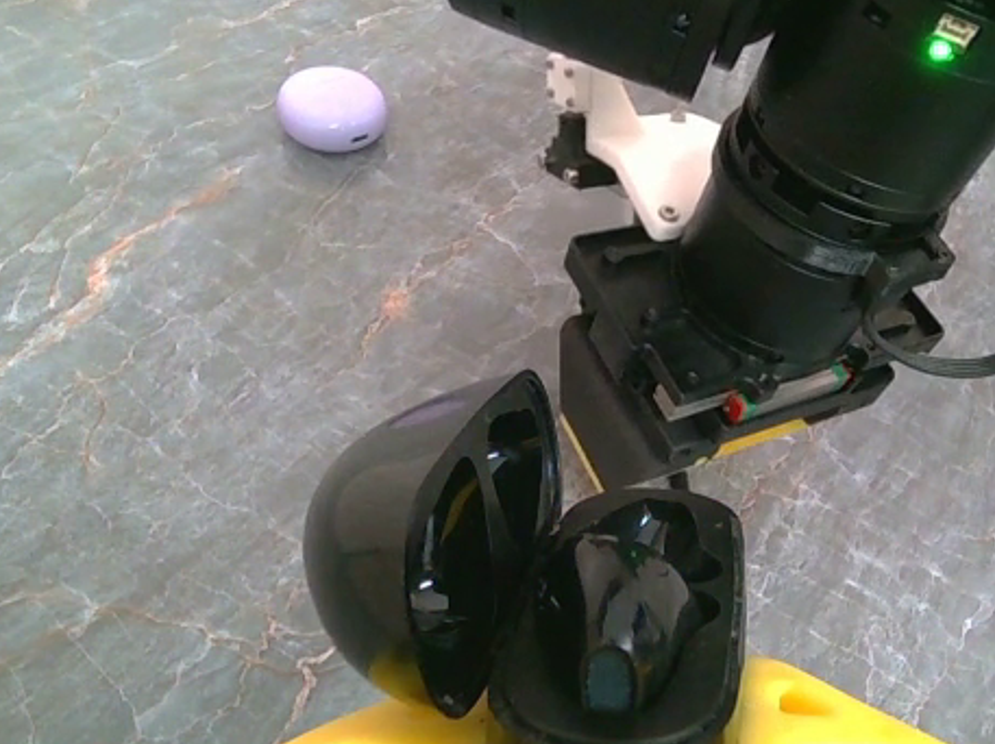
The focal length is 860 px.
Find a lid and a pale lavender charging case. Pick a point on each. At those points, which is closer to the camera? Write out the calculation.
Lid: pixel (434, 512), depth ≈ 7.0 cm
Pale lavender charging case: pixel (334, 109), depth ≈ 38.9 cm
Compare the depths: 7.0 < 38.9
Closer to the camera: lid
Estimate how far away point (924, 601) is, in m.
0.312
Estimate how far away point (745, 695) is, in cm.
7.8
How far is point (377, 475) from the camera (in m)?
0.071
